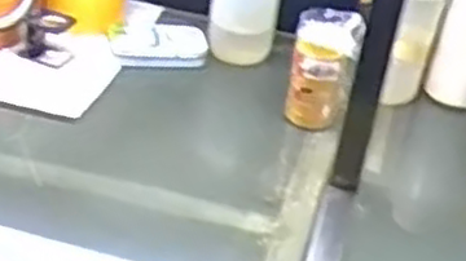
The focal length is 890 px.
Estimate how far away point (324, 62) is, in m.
0.867
